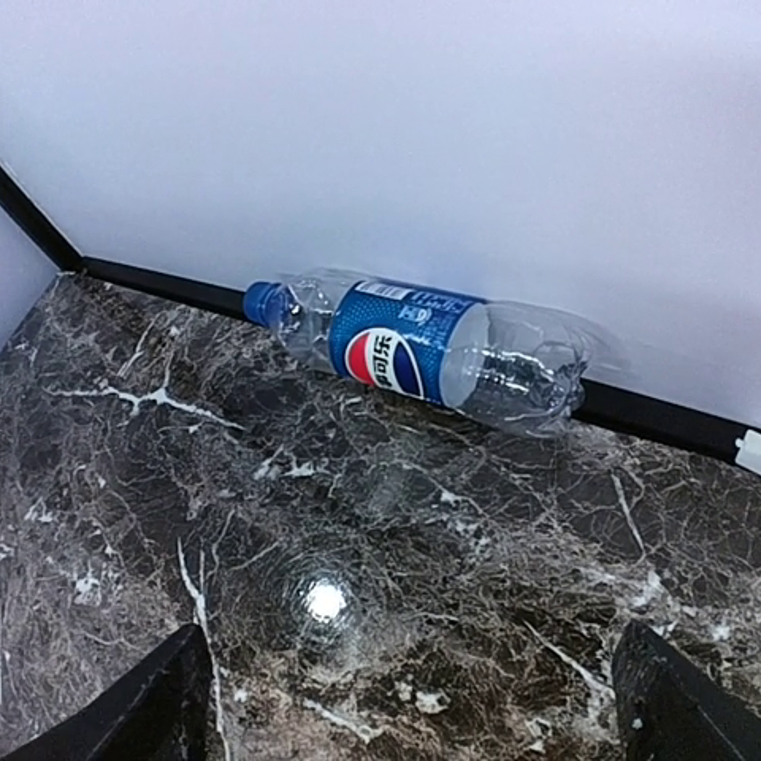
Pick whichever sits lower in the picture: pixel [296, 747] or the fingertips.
pixel [296, 747]
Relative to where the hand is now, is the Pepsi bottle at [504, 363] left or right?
right
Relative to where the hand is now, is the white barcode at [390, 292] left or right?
left
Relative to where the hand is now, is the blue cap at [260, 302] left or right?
left
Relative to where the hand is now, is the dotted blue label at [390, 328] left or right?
left
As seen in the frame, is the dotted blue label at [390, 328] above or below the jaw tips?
above
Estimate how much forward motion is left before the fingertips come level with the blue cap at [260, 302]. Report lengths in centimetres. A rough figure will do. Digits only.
28
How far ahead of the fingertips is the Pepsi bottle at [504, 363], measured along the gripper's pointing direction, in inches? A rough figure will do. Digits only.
7
